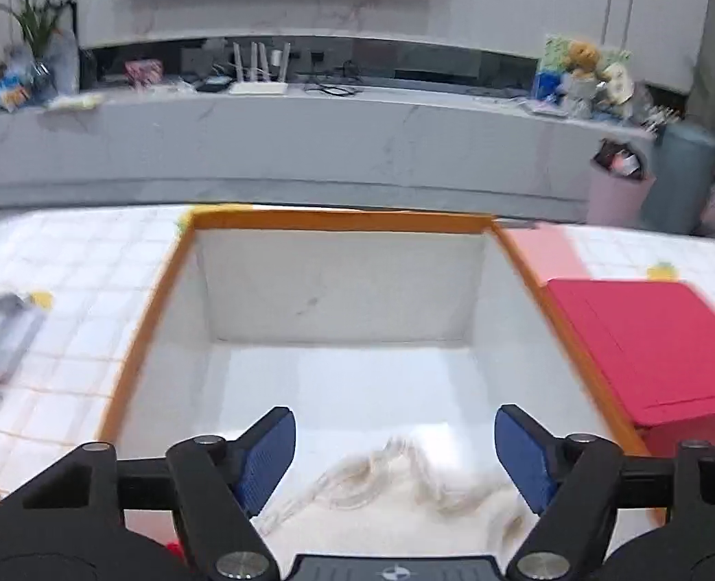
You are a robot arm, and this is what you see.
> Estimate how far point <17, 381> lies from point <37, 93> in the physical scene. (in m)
It comes to 1.833 metres.
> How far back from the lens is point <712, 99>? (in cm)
Roughly 177.9 centimetres.
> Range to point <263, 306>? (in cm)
Approximately 38.0 centimetres.
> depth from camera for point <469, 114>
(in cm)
Roughly 162.5 centimetres from the viewpoint.
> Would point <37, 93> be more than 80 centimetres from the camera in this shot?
yes
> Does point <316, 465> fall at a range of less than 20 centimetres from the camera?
no
